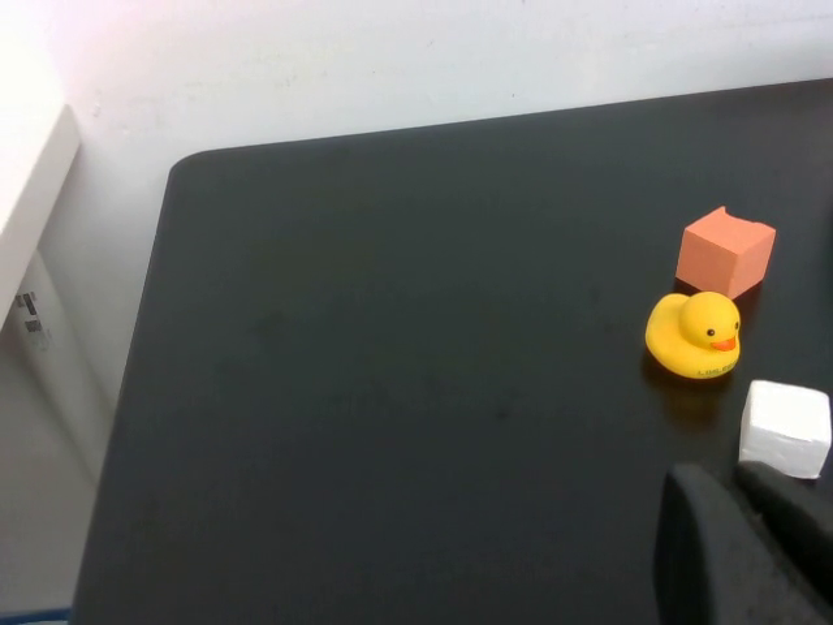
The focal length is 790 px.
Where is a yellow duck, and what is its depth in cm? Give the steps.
Pixel: (693, 335)
Edges: (646, 335), (738, 335)
Apparent size = 738 - 646 = 92 px
Physical size ≈ 5.1 cm
Distance = focal length * physical size / apparent size = 790 * 5.1 / 92 = 43.8 cm
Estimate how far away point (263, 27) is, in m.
0.651
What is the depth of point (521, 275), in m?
0.534
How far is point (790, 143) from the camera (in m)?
0.651
